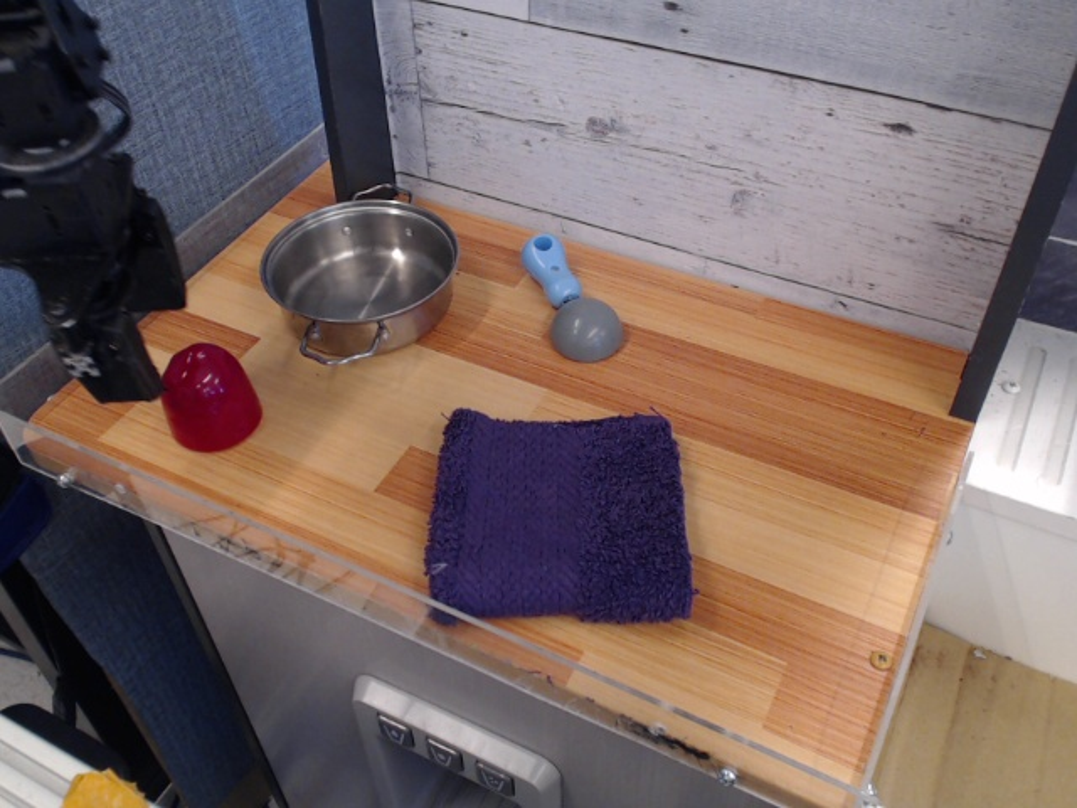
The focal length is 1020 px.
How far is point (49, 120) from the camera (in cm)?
34.9
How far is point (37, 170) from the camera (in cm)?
35.2
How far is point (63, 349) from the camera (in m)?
0.390
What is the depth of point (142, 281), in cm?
45.4
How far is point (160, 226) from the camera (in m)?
0.436
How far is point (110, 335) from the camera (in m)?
0.386
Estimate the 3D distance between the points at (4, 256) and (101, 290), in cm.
3.6
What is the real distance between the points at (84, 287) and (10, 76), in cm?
7.8
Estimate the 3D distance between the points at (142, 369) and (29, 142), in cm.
9.5
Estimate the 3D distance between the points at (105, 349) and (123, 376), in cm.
2.7
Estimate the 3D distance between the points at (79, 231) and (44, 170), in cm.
3.2
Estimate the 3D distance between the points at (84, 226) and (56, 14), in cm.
7.9
